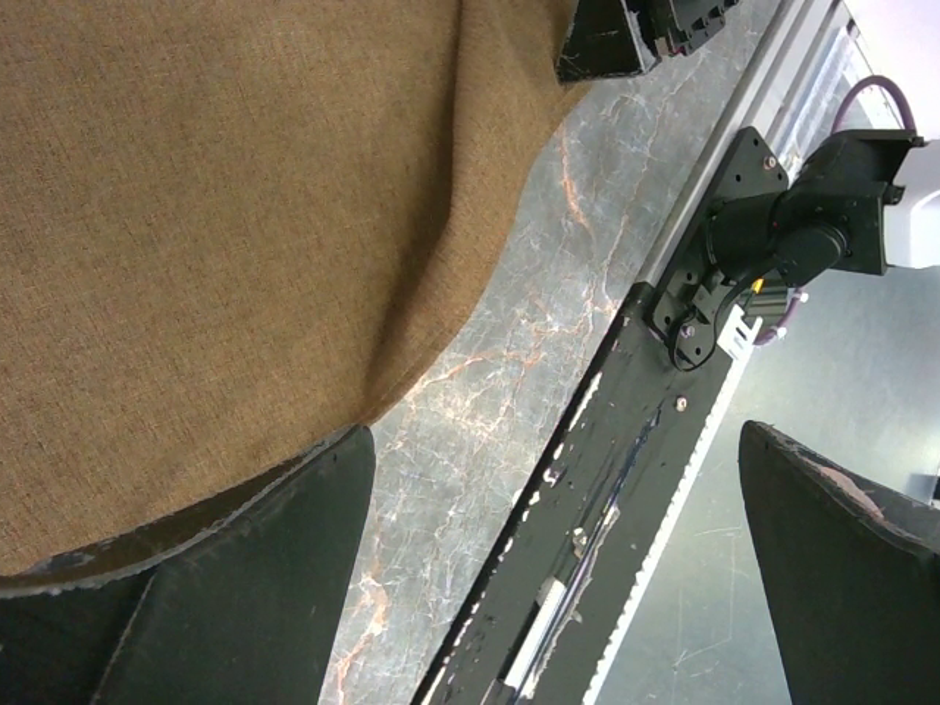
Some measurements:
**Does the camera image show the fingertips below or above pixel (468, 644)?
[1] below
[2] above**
2

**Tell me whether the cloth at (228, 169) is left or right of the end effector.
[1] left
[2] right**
1

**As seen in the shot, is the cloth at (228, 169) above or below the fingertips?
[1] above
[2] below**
1

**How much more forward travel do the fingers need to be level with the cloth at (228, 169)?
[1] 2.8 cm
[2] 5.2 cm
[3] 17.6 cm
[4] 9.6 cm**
3

